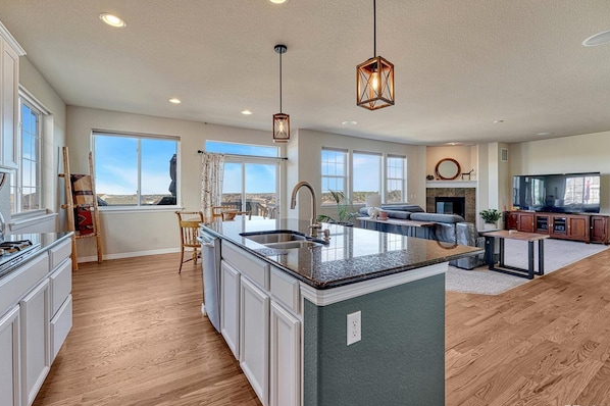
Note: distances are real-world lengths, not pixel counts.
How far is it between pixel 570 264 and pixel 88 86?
7.70m

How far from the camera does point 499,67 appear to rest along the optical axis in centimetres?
332

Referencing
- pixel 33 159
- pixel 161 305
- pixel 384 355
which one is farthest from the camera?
pixel 33 159

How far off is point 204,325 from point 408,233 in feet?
12.4

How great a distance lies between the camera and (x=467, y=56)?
305 cm

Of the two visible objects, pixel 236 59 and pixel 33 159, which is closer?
pixel 236 59

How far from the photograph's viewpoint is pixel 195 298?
3.29 m

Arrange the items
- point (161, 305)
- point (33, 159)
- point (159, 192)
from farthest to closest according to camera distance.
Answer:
point (159, 192)
point (33, 159)
point (161, 305)

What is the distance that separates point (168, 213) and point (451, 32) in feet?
17.3

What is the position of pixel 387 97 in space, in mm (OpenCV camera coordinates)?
(518, -667, 1836)

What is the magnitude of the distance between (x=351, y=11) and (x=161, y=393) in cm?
299

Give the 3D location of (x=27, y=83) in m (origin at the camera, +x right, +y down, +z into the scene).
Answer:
(-3.08, -1.33, 3.20)

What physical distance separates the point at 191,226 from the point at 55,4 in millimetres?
2644

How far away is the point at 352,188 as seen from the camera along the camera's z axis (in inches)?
298

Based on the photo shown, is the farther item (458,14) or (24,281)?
(458,14)

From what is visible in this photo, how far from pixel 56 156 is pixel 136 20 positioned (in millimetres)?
3121

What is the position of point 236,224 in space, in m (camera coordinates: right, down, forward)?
(-0.64, 0.20, 2.70)

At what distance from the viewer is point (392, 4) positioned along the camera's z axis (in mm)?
2215

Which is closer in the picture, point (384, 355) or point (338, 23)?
point (384, 355)

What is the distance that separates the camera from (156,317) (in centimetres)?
280

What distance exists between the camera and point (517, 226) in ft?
25.9

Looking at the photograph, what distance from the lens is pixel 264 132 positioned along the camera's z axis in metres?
6.65

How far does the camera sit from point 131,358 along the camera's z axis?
7.00 feet
